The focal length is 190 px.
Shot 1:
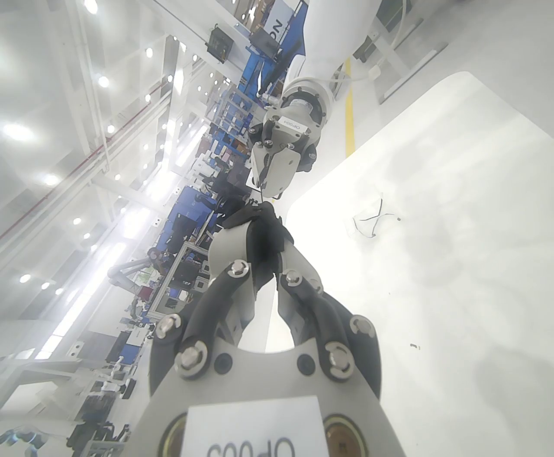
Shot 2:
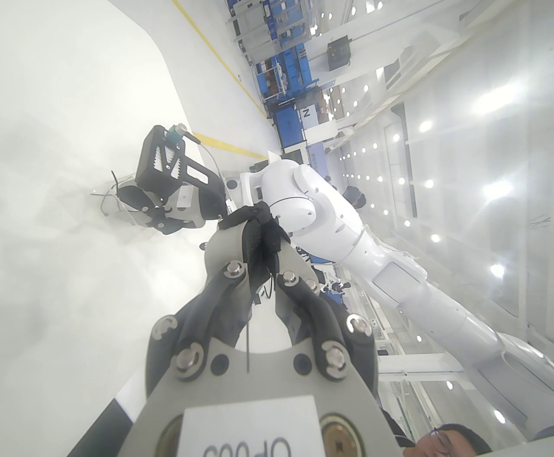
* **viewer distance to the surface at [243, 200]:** 0.28 metres
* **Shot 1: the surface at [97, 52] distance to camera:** 3.93 metres
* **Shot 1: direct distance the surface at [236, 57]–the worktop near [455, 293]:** 6.38 metres
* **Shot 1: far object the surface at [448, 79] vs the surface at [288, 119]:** the surface at [448, 79]
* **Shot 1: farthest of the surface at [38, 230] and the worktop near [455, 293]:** the surface at [38, 230]
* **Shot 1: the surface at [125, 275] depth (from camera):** 3.09 metres
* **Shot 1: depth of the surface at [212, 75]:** 5.47 metres
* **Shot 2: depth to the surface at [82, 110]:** 0.28 metres
